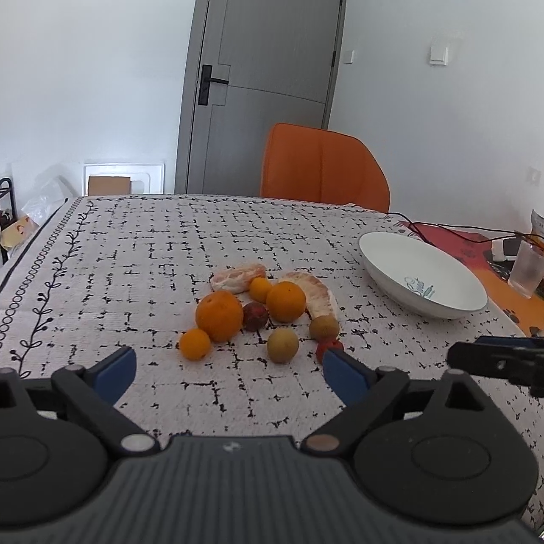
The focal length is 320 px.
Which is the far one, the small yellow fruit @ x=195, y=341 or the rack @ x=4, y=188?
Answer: the rack
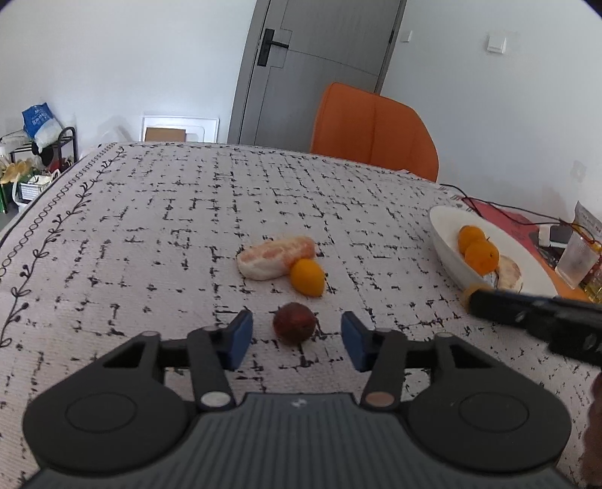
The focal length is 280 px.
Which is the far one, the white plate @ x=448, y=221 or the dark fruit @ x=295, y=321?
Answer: the white plate
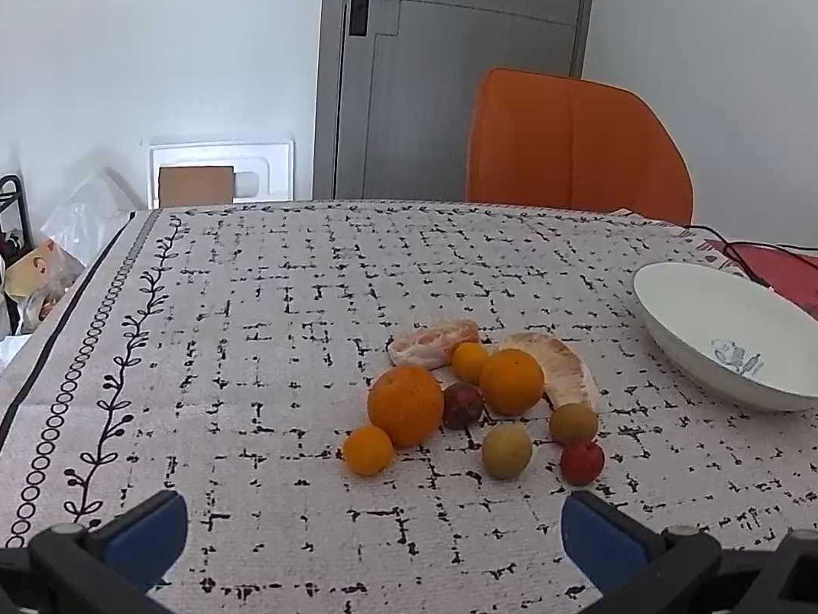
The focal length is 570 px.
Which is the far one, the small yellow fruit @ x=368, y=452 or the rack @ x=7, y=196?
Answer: the rack
